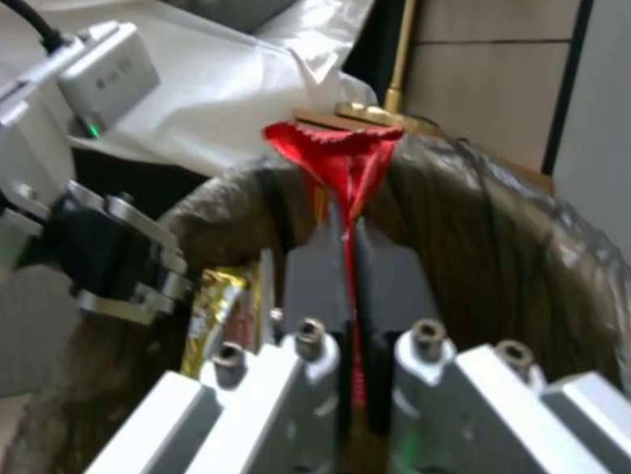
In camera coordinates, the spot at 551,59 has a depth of 71.6 cm.
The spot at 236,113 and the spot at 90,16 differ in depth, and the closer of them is the spot at 90,16.
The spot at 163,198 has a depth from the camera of 71.8 cm.
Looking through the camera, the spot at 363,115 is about 72.3 cm away.
